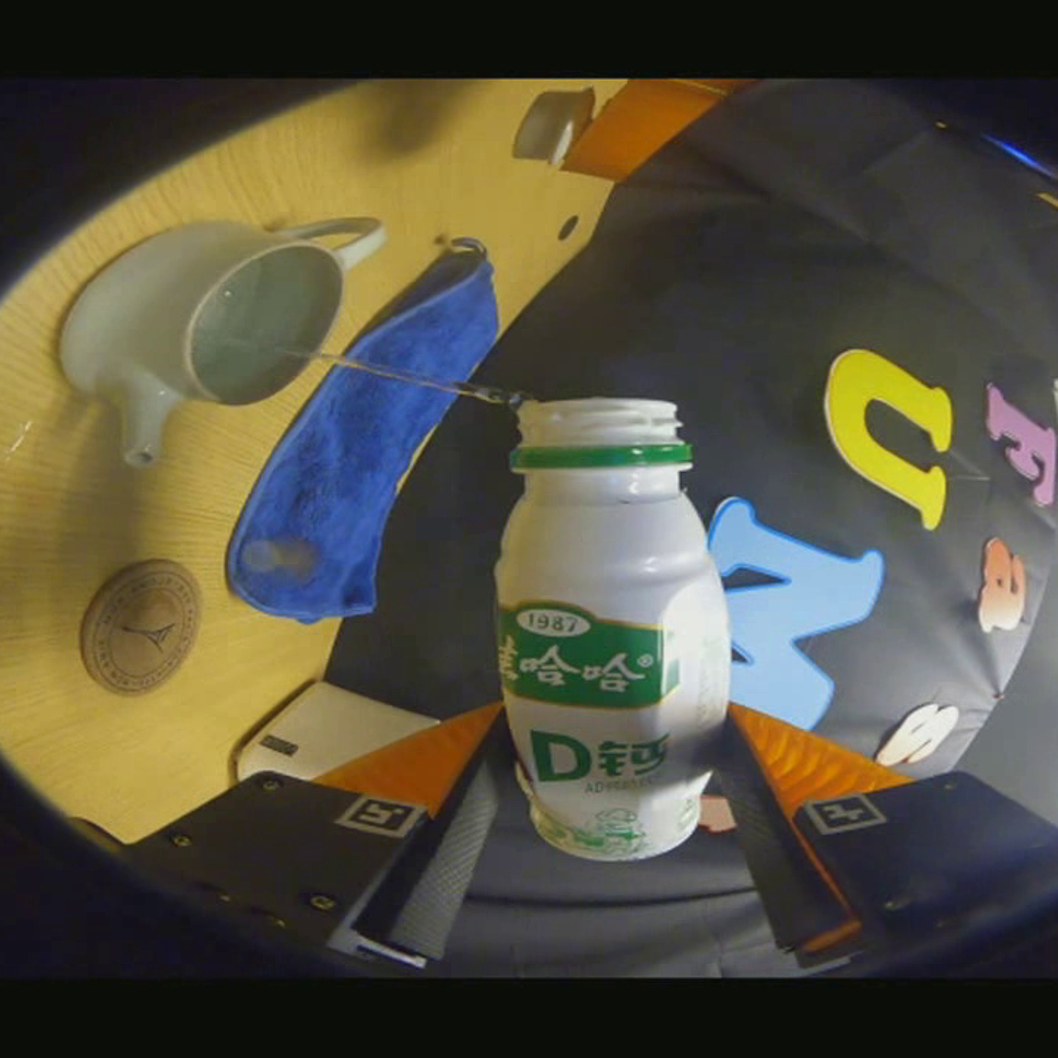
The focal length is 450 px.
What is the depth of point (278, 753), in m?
0.29
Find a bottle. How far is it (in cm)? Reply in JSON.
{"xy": [610, 589], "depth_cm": 9.1}
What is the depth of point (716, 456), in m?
0.52
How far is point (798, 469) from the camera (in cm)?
52.3
